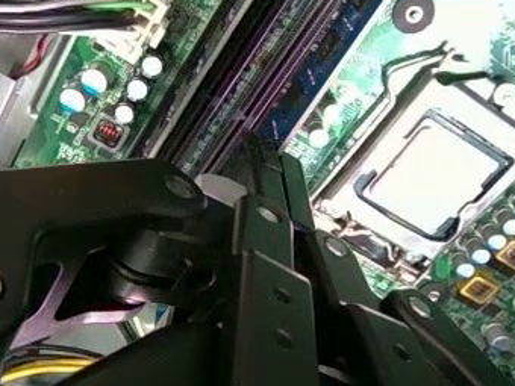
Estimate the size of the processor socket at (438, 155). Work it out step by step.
Actual span ~ 5.6 cm
Opposite edges: (369, 230), (490, 101)
Span in pixels = sqrt((490 - 369)**2 + (230 - 101)**2) = 177 px
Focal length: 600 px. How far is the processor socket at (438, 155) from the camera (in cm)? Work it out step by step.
Depth = focal length * actual span / span in pixels = 600 * 5.6 / 177 = 19.0 cm
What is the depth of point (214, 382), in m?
0.08
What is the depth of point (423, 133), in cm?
18.6
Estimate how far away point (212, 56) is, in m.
0.17
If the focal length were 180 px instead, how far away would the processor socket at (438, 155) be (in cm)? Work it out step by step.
Depth = focal length * actual span / span in pixels = 180 * 5.6 / 177 = 5.7 cm
